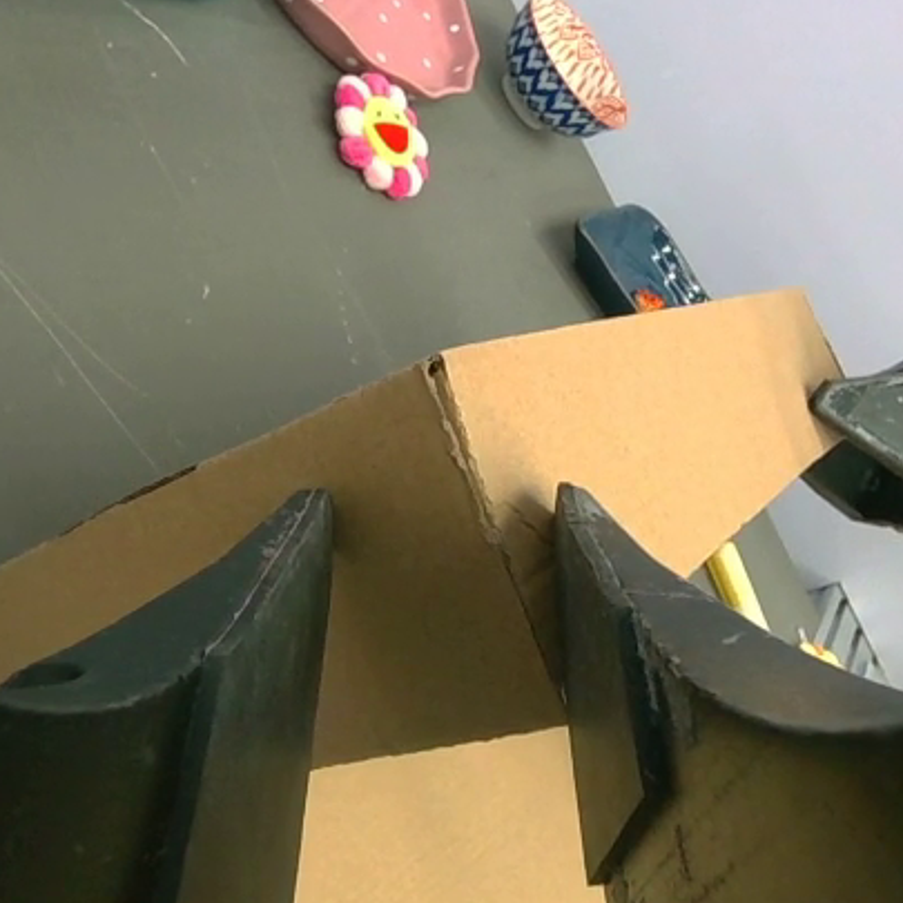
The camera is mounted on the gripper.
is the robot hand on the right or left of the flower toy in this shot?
Right

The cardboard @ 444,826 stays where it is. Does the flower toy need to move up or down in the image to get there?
Down

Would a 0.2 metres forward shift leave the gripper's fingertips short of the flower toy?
Yes

